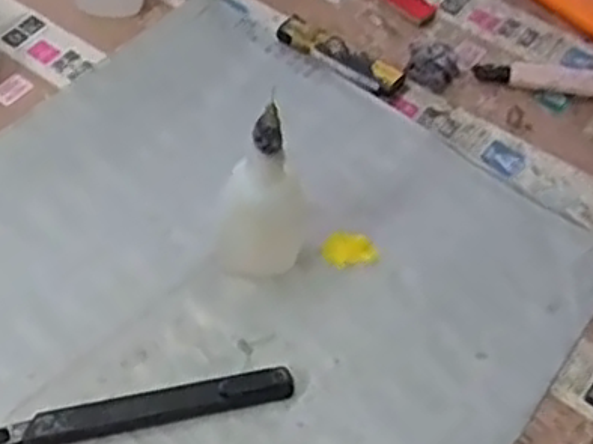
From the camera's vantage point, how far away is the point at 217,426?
0.407 meters

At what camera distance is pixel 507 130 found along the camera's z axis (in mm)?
537

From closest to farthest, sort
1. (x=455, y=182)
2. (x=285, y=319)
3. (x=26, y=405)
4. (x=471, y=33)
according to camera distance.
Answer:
(x=26, y=405)
(x=285, y=319)
(x=455, y=182)
(x=471, y=33)

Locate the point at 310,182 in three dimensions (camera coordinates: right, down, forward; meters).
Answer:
(0.007, -0.021, 0.507)

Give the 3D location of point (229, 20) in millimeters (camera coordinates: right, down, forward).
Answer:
(-42, -125, 575)

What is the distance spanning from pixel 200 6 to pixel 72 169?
5.76 inches

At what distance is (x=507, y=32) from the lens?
1.911 ft

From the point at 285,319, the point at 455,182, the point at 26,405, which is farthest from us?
the point at 455,182

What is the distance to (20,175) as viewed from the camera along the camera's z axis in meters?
0.486

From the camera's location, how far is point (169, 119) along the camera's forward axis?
527mm

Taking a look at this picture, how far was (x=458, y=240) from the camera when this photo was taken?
49.1 centimetres

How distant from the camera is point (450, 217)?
50.1 cm

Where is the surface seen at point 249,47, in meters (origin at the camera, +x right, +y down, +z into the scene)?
(-0.029, -0.106, 0.562)

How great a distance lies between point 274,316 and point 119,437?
0.320 ft

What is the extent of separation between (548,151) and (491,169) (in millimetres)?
37

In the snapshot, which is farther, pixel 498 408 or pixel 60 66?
pixel 60 66

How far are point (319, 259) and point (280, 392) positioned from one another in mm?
81

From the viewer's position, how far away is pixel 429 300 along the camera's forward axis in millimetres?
468

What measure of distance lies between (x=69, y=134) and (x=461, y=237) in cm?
22.2

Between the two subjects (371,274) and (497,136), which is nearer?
(371,274)

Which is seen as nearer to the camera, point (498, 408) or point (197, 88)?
point (498, 408)

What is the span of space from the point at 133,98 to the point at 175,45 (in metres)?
0.048

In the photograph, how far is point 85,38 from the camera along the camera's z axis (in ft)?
1.799
